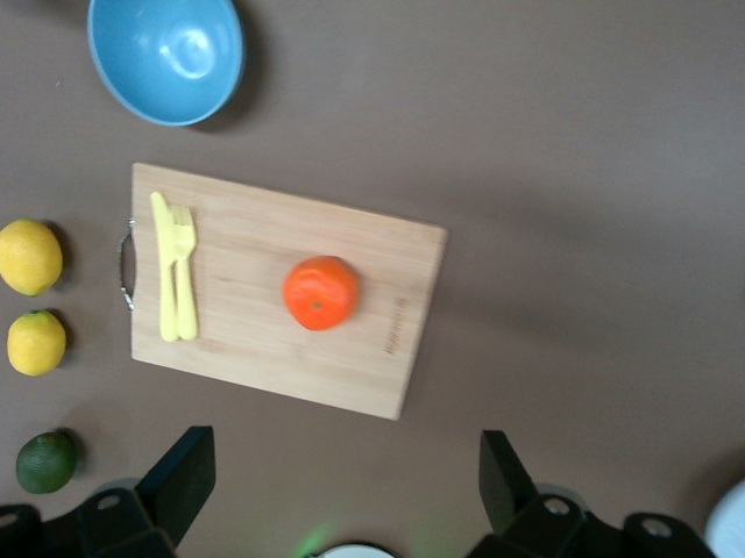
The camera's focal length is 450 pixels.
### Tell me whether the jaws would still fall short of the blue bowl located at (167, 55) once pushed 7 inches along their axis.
Yes

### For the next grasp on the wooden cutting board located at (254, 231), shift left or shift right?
left

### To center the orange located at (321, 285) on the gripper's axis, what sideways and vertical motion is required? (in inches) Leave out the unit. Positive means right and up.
-1.7, 1.5

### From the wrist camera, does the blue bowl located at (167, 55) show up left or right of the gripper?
left

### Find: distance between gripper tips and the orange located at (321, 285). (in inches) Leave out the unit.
11.0

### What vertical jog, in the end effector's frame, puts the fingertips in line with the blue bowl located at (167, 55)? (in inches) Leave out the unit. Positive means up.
10.0

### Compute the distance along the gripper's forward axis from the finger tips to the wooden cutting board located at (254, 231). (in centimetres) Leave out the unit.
32.2

